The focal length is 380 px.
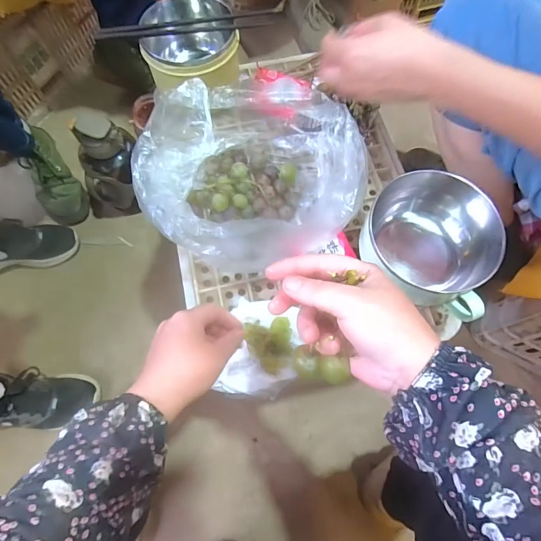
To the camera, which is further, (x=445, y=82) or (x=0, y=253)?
(x=0, y=253)

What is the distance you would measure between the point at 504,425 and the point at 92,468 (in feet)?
0.831

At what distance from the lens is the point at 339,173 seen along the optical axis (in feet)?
1.587

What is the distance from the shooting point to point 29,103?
89.7cm

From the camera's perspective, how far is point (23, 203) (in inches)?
33.95

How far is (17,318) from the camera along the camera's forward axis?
2.580ft

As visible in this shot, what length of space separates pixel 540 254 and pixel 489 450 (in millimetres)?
519

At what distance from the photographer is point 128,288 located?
0.820 metres

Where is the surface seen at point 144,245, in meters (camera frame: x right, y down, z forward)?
(-0.284, -0.056, 0.854)

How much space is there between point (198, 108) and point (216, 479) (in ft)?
2.047

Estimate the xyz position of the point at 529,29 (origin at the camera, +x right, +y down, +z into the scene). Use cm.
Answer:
(29.0, -27.1, 42.4)

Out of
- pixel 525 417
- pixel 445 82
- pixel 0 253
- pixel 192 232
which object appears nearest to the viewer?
pixel 525 417

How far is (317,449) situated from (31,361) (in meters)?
0.568

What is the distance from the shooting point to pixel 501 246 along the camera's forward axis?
1.429ft

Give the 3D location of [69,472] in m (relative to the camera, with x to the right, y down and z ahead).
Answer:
(-0.127, 0.128, 0.240)

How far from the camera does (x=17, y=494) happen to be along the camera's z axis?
0.770 ft

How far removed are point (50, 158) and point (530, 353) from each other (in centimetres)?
104.0

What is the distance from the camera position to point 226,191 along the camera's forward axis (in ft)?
1.691

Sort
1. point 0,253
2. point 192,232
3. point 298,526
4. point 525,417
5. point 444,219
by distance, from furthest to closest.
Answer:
point 0,253, point 298,526, point 444,219, point 192,232, point 525,417

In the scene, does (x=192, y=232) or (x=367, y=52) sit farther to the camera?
(x=192, y=232)

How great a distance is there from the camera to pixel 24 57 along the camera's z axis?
848 millimetres

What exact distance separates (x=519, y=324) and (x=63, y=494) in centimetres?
70.1

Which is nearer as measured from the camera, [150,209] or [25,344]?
[150,209]
